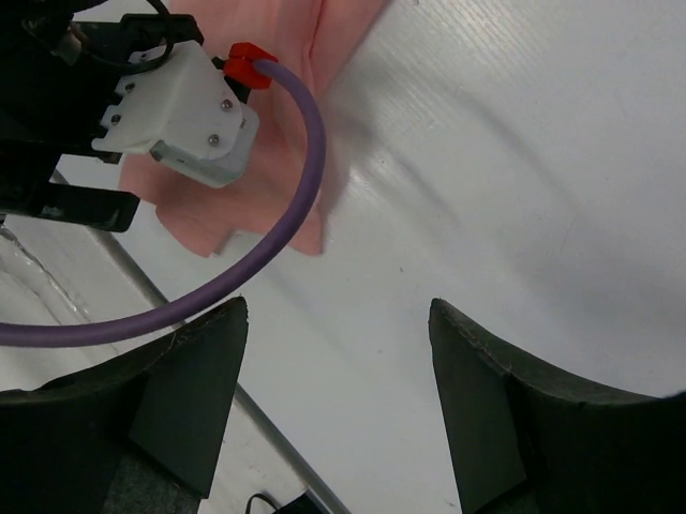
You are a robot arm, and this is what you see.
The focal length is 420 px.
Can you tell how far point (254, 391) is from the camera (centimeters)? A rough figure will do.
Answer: around 38 cm
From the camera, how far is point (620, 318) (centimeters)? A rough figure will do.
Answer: around 25 cm
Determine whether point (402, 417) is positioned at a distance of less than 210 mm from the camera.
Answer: no
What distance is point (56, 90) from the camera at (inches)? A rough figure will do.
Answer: around 8 in
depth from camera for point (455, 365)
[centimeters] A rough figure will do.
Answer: around 11 cm
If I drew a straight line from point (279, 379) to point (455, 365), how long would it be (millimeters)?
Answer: around 283 mm
